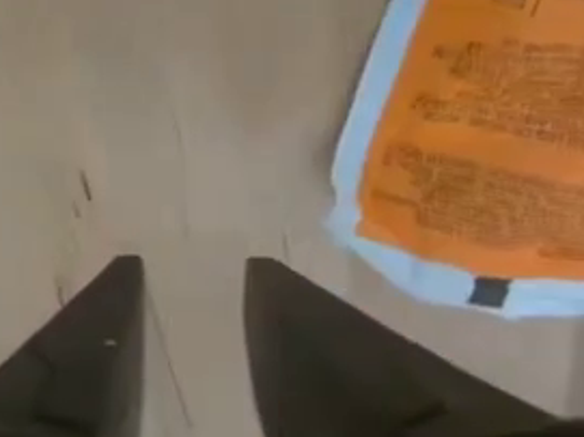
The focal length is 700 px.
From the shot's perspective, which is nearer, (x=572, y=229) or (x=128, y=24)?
(x=128, y=24)

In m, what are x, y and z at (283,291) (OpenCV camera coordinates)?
(-0.002, 0.010, 0.095)

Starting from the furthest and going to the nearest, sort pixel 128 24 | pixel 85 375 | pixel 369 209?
1. pixel 369 209
2. pixel 128 24
3. pixel 85 375

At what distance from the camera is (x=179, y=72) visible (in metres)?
0.124

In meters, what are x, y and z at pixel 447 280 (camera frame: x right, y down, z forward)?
(0.030, 0.012, 0.152)

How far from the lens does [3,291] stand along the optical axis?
0.148 m

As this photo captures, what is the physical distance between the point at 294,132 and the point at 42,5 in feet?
0.169

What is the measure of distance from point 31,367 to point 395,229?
9.2cm

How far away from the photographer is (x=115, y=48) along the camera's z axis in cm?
12.1

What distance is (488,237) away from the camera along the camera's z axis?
147 mm

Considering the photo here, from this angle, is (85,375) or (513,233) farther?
(513,233)

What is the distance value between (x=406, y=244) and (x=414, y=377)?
7.5 cm

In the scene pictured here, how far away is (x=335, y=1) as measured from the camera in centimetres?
12.0

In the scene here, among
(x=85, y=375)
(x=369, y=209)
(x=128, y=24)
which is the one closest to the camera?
(x=85, y=375)

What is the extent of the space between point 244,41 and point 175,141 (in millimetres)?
23

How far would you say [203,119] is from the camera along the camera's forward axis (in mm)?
130

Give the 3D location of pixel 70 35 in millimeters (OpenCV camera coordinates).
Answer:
(-39, -33, 119)

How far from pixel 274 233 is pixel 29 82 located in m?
0.057

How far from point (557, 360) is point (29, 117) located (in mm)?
123

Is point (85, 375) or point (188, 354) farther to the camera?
point (188, 354)

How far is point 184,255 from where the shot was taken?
146 millimetres

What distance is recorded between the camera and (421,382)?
0.072 metres

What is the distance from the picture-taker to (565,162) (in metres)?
0.139
